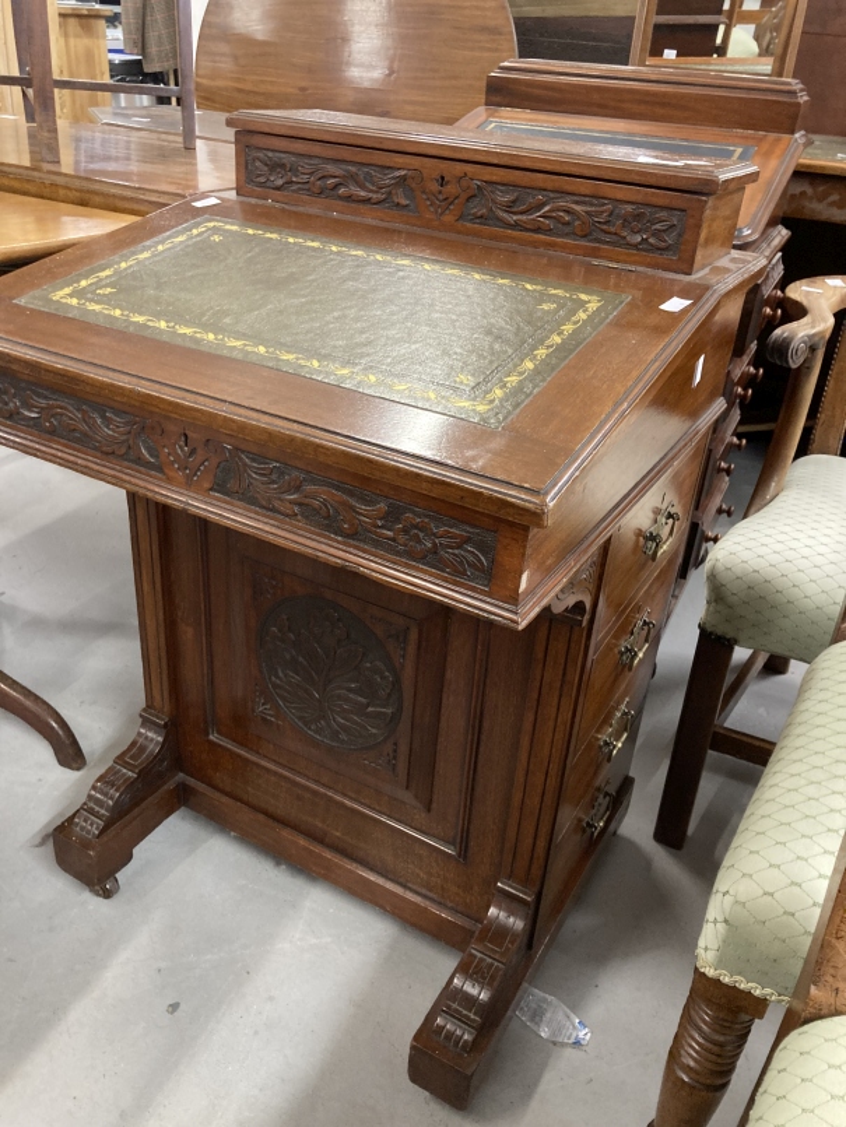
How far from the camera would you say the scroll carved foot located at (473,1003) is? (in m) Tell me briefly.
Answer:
The camera is 1.46 meters from the scroll carved foot located at (473,1003).
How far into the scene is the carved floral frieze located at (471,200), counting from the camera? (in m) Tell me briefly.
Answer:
1.43 meters or so.
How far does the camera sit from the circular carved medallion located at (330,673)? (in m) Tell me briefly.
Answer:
It's 1.52 meters away.
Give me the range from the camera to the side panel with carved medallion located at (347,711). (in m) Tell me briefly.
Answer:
1.53 meters, roughly.
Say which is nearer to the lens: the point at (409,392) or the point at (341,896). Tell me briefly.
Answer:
Should be the point at (409,392).
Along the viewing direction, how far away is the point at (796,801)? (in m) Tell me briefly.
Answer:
Somewhere near 1.21 meters.
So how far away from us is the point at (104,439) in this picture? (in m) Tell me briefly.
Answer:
1.27 meters from the camera.
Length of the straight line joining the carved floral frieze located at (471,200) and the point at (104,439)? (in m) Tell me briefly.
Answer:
Around 0.44 meters, point to point.
